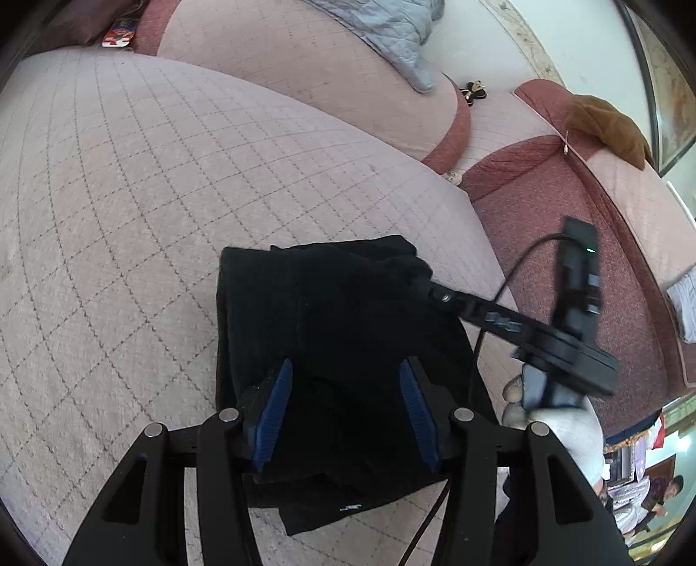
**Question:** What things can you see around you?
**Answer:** I can see a pink sofa, folded black fabric, a grey-blue quilted item, a brown cloth, a gloved hand holding a black device with a cable, and a person in the background.

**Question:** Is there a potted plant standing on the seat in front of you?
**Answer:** No, there is no potted plant on the seat.

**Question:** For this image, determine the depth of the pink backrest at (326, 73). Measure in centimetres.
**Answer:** 37.0

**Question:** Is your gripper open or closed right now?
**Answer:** It is open.

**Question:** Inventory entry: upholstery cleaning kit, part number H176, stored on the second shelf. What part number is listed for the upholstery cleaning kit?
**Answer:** H176

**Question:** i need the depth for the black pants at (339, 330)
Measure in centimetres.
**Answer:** 14.4

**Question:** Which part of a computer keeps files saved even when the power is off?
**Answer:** The storage drive

